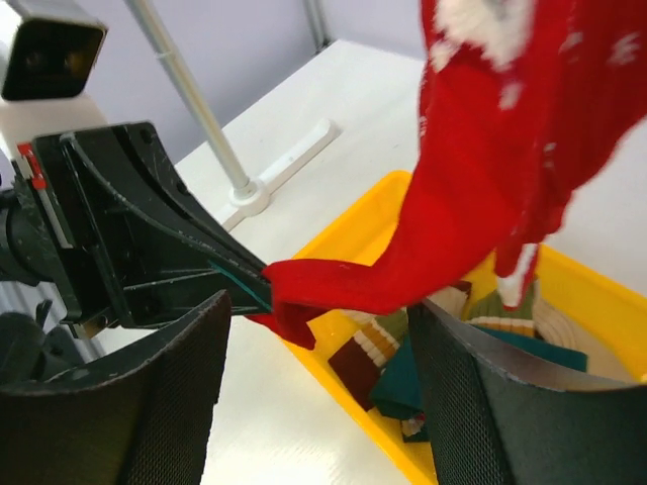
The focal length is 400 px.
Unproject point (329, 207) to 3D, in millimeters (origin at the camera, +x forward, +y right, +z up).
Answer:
(563, 11, 51)

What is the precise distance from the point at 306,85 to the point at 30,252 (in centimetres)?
65.3

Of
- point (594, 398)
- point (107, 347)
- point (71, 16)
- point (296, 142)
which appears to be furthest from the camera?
point (296, 142)

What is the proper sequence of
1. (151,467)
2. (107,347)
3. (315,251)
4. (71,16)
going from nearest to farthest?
(151,467), (71,16), (315,251), (107,347)

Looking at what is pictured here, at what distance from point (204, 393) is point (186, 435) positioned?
1.6cm

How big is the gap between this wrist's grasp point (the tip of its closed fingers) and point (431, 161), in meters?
0.07

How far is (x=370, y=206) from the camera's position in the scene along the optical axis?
47.9cm

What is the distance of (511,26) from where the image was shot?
9.7 cm

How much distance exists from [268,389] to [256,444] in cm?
5.5

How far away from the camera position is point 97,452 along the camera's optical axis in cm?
6.2

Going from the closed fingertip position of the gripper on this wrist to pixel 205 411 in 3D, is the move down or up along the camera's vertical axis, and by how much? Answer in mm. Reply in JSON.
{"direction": "down", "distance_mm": 29}

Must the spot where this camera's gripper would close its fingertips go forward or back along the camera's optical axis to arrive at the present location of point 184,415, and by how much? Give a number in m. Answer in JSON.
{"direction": "back", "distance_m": 0.051}

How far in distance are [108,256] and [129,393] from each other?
13.5cm

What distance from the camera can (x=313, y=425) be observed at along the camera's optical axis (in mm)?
398

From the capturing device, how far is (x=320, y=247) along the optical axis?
45.6 cm

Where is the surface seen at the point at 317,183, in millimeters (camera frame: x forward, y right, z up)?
(598, -5, 91)

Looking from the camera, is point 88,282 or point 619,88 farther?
point 88,282

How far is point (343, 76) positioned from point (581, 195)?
0.47m

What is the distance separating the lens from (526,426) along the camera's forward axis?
0.06 metres

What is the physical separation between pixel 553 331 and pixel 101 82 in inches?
28.30

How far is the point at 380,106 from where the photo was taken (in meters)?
0.67

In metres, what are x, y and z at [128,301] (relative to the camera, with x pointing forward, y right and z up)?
(0.195, -0.095, -0.029)

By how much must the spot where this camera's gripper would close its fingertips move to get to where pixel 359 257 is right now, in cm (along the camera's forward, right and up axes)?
(34.8, 4.9, 0.3)

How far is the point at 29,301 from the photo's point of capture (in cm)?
60.2

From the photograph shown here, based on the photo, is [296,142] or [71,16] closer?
[71,16]

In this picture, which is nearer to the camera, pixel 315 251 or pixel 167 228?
pixel 167 228

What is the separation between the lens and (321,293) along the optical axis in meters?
0.14
